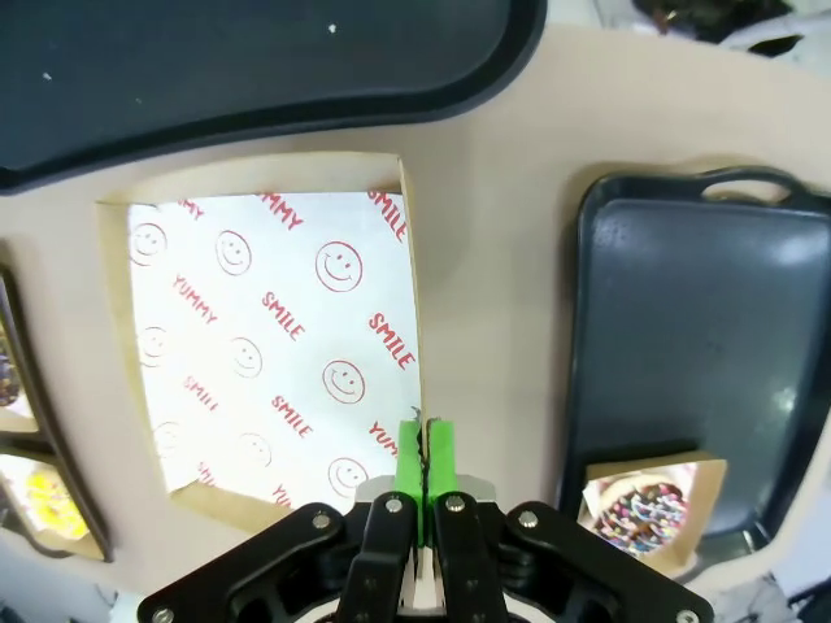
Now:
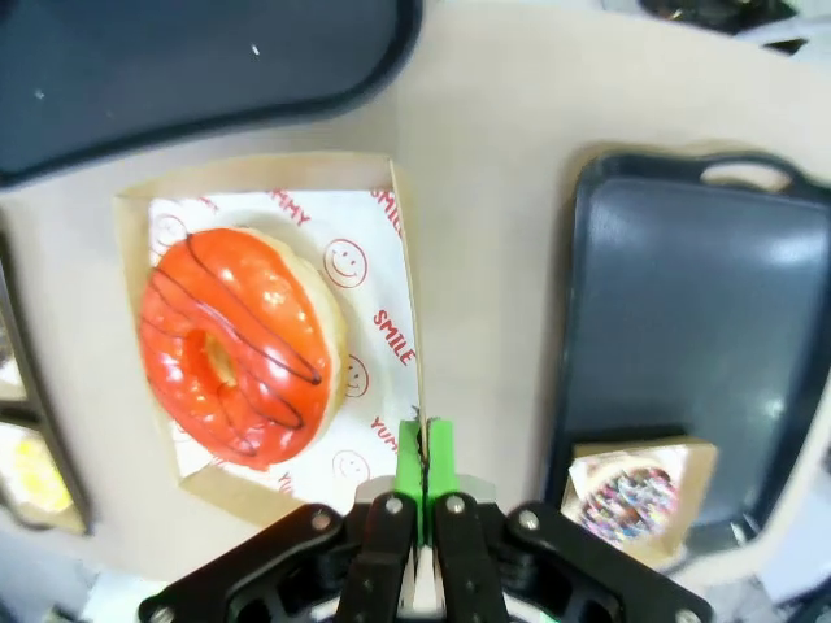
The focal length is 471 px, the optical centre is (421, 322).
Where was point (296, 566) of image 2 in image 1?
on the gripper
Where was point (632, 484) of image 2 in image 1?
[645, 502]
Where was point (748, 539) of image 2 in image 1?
[758, 547]
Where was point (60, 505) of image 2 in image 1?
[78, 533]
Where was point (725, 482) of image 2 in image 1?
[735, 490]
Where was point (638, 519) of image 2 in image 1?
[651, 535]
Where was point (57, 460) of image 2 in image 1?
[73, 489]
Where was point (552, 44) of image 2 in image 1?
[550, 68]
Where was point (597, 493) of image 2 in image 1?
[611, 512]
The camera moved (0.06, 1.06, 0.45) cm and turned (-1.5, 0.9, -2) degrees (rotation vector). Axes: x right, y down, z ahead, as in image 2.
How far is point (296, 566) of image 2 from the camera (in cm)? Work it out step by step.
Same point in image 1: it moves with the camera, so can't triangulate
Depth ~ 9.2 cm
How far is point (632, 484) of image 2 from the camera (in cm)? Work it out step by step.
Same point in image 1: (645, 502)
Lens distortion: too large to triangulate
Depth ~ 33.6 cm
